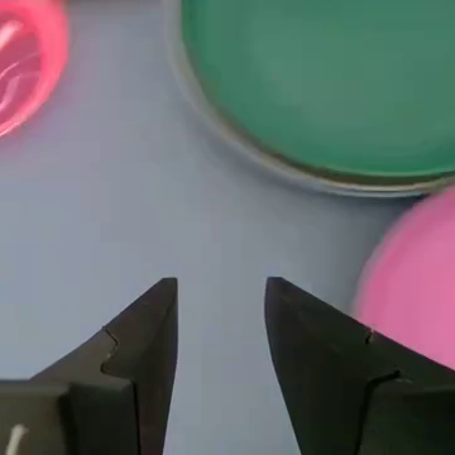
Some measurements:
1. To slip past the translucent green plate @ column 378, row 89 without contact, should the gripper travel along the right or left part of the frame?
left
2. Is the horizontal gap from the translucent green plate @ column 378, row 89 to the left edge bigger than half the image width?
yes
